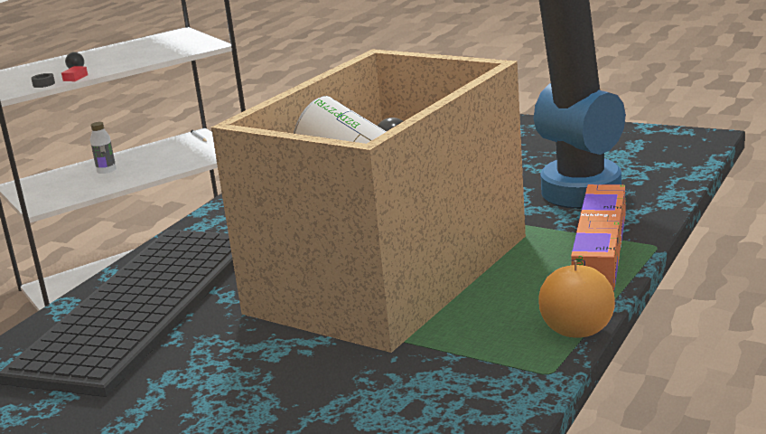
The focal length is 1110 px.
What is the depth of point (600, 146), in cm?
139.3
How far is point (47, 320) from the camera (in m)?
1.27
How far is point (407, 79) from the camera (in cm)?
134.6
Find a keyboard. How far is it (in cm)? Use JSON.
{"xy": [125, 316], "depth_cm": 122.6}
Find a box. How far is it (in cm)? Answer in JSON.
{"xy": [601, 230], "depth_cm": 125.4}
